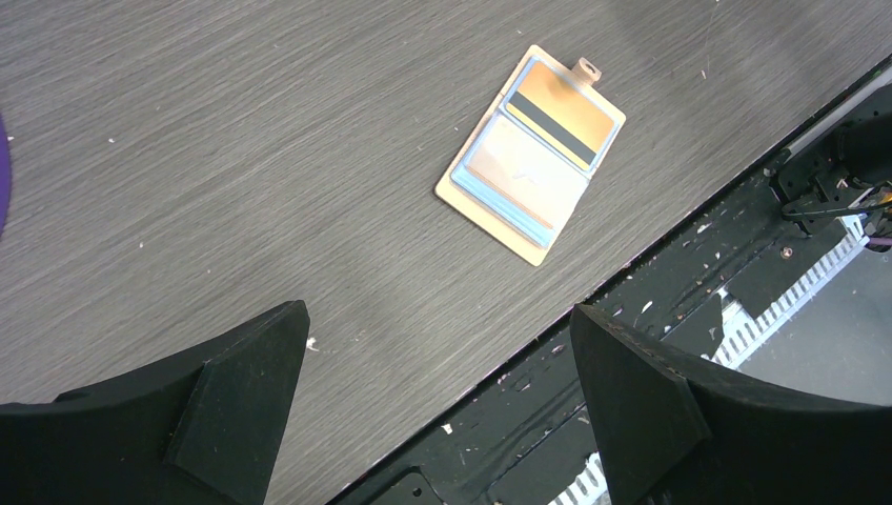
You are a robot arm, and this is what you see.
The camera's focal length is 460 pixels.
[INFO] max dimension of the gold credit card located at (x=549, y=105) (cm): 9
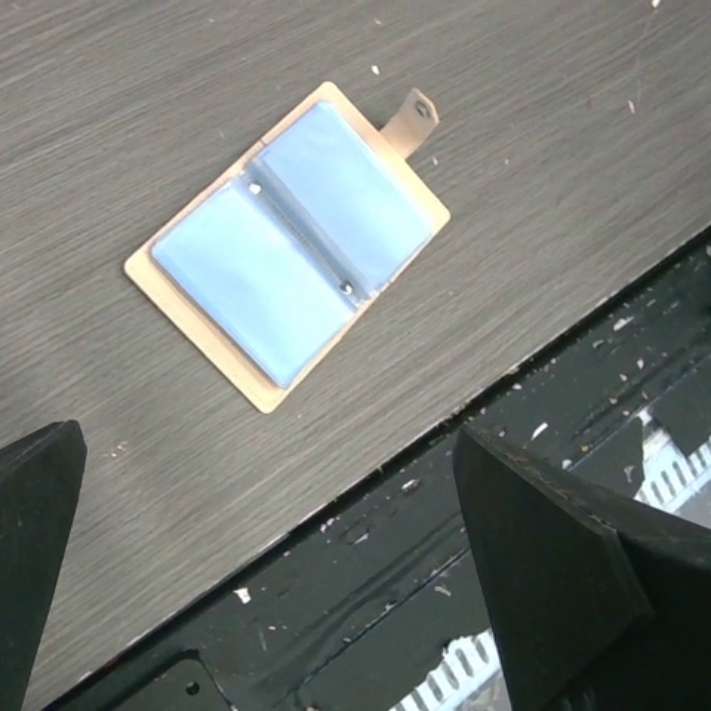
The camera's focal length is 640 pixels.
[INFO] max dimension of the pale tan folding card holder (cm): 17
